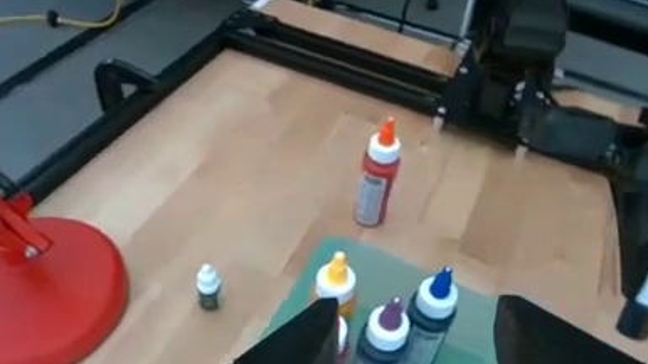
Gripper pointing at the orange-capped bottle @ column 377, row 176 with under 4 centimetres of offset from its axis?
No.
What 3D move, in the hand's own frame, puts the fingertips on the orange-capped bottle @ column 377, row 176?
Right 0.9 centimetres, down 6.9 centimetres, forward 39.4 centimetres.
